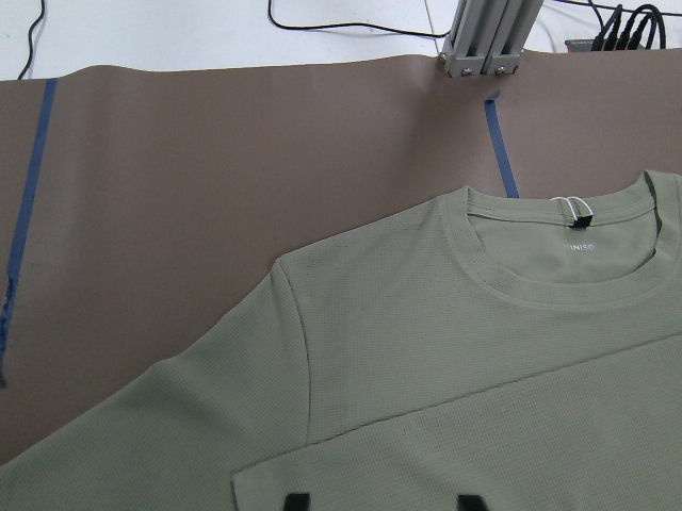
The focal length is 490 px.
The picture puts point column 79, row 52 at a depth of 0.557 m.
Measured point to point, point column 515, row 352 and point column 79, row 52 are 0.556 m apart.
Between point column 302, row 312 and point column 340, row 179, the one lying at greater depth is point column 340, row 179.
Point column 583, row 134 is at a depth of 0.445 m.
Point column 515, row 352 is at a depth of 0.354 m.
Between point column 653, row 475 and point column 81, row 280, the object deeper in the scene is point column 81, row 280.
A string stretched from point column 81, row 280 to point column 302, row 312 would measure 0.168 m.
